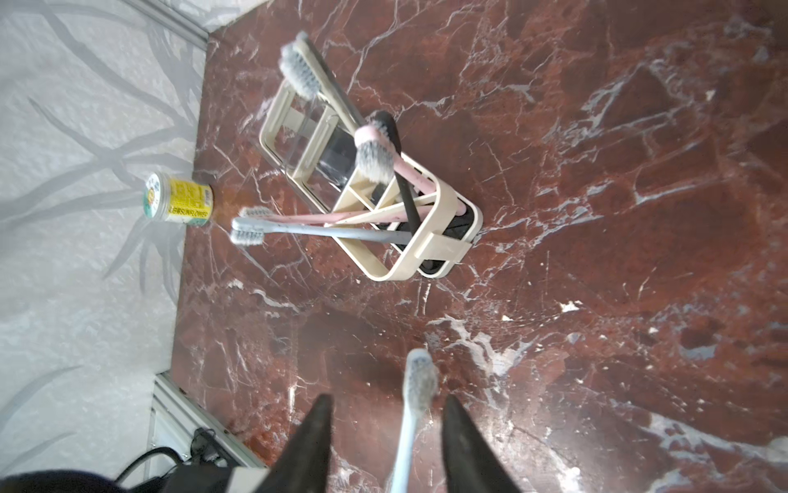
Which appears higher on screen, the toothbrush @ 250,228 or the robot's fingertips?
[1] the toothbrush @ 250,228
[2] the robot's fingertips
[1] the toothbrush @ 250,228
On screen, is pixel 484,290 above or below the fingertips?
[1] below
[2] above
[2] above
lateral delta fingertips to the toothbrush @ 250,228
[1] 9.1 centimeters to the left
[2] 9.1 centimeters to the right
[1] 9.1 centimeters to the left
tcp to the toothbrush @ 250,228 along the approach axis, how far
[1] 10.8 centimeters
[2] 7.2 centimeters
[1] 10.8 centimeters
